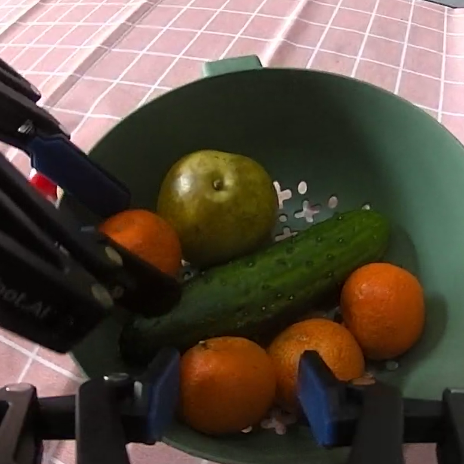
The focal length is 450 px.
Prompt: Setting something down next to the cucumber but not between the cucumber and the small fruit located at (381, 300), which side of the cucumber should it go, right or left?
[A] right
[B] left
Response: B

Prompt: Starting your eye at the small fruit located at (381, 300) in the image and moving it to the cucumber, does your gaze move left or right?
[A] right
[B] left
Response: B

